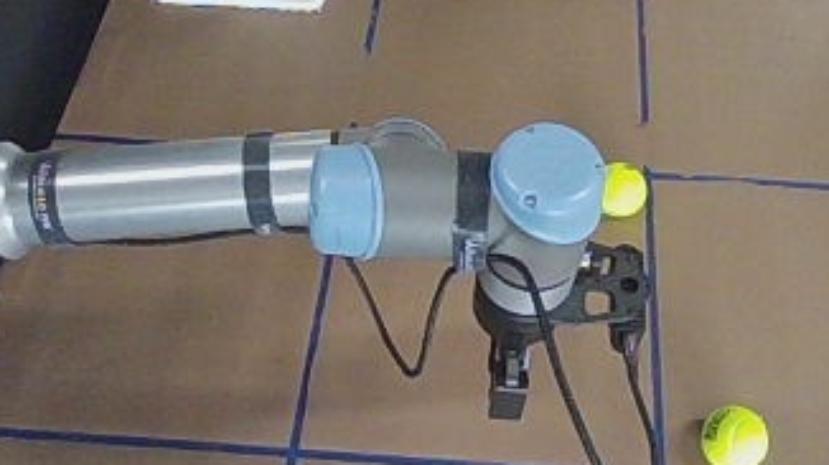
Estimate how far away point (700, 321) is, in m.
1.114
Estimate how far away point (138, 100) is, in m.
1.304
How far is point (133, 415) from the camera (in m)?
1.048
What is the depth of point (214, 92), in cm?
131.6
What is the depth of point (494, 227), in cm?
61.1
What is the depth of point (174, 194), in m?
0.725
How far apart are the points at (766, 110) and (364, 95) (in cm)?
55.9
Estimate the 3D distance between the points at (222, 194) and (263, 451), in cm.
40.8
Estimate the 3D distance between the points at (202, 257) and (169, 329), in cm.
10.0
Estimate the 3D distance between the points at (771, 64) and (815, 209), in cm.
25.0
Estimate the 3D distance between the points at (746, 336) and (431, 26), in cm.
63.5
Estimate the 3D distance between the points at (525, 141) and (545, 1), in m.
0.855
